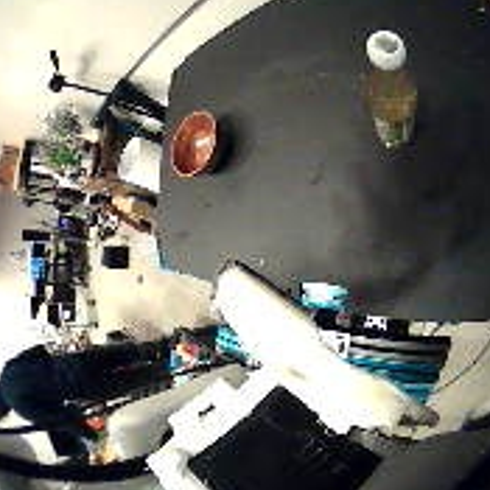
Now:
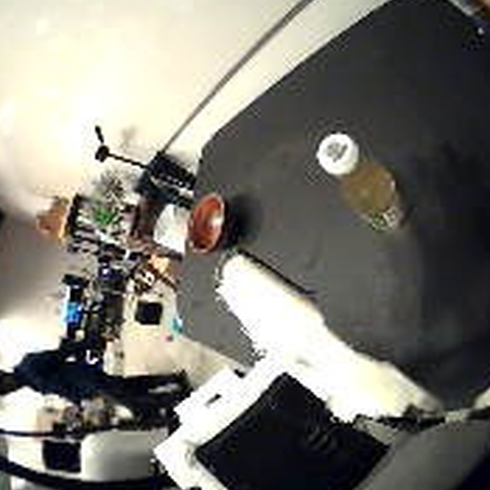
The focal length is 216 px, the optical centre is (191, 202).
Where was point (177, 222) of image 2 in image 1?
[145, 155]
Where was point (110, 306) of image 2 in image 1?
[75, 256]
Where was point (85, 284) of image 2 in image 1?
[46, 237]
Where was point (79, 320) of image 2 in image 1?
[46, 275]
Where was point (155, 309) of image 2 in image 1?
[122, 252]
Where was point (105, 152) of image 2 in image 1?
[60, 82]
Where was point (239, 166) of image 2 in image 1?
[222, 86]
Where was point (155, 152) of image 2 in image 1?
[116, 80]
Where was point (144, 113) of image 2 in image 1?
[108, 32]
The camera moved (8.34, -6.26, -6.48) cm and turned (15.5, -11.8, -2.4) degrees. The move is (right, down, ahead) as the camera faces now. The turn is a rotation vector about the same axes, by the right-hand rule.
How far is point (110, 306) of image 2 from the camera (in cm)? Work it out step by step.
In image 1: (75, 256)
Lens distortion: too large to triangulate
Depth by eye: about 467.7 cm
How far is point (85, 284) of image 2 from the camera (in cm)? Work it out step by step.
In image 1: (46, 237)
Lens distortion: too large to triangulate
Depth by eye: about 467.2 cm
